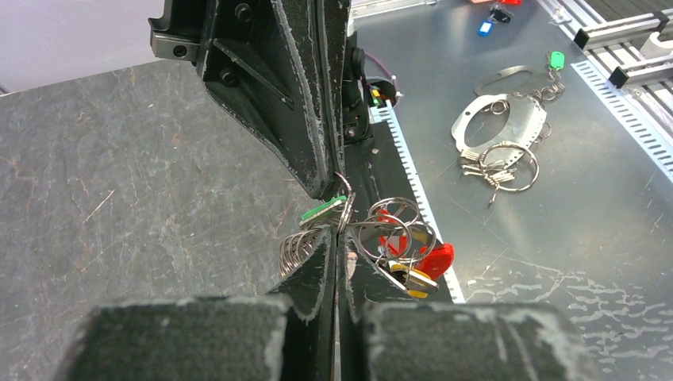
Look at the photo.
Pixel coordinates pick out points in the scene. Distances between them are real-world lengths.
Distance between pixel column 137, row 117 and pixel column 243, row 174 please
28.7 centimeters

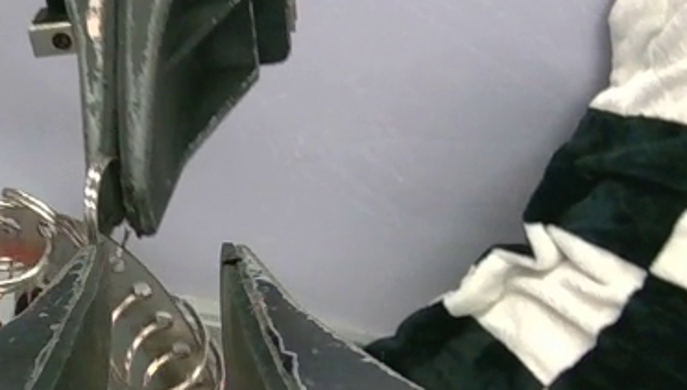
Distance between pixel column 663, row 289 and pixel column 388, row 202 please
26.6 centimeters

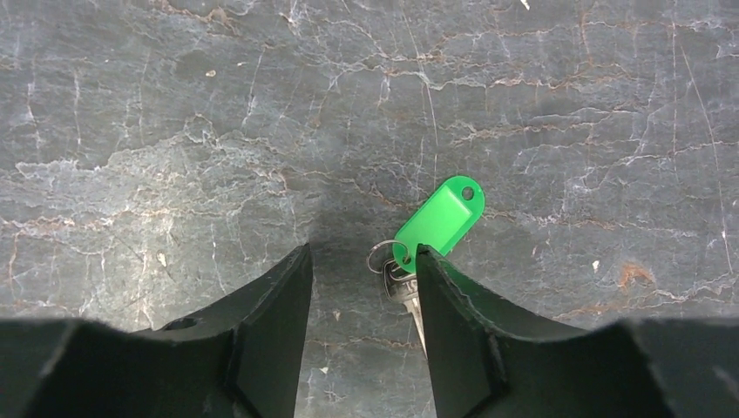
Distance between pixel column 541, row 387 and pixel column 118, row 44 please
17.1 centimeters

